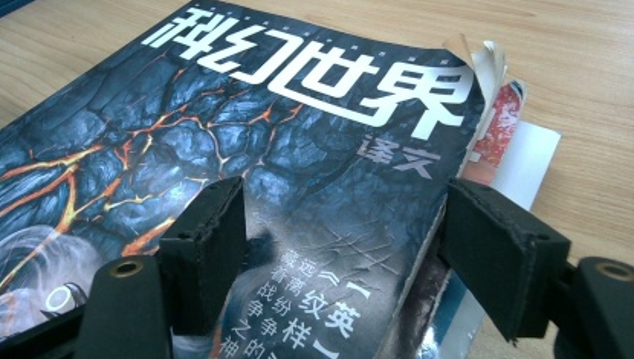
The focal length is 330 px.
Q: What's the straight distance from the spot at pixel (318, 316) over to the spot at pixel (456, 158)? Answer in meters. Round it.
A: 0.07
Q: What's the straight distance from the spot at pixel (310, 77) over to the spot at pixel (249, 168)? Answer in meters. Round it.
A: 0.05
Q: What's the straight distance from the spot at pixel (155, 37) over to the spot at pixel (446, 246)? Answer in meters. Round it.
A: 0.18
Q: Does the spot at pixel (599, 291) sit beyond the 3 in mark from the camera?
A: no
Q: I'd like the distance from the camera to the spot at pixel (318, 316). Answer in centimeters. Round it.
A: 9
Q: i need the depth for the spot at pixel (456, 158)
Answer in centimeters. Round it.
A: 11
